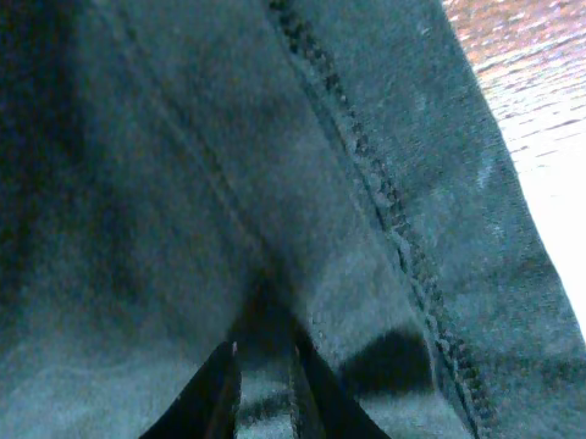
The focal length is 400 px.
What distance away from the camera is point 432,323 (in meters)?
0.088

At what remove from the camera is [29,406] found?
114 millimetres

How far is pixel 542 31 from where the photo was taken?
68 mm

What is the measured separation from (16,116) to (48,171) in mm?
13

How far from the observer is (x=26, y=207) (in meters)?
0.088

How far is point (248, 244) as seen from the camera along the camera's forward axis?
86 millimetres

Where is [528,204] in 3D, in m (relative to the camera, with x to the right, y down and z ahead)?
(0.045, -0.003, 0.078)

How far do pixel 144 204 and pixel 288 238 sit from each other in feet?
0.108

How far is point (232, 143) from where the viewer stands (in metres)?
0.079

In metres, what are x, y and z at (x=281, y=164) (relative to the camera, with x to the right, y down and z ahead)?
(-0.002, -0.011, 0.079)

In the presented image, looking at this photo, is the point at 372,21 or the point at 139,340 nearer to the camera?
the point at 372,21

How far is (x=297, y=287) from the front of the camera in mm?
88

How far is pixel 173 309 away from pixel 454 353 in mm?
66

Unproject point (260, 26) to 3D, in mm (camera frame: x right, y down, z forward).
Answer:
(-6, -34, 70)

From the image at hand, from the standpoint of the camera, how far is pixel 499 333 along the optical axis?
0.088m

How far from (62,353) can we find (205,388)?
61 millimetres

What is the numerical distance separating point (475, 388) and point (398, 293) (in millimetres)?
32

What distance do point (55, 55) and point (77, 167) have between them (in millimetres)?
23

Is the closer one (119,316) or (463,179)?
(463,179)

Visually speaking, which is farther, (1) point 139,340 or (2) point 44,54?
(1) point 139,340

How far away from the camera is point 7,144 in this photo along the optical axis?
0.083 meters
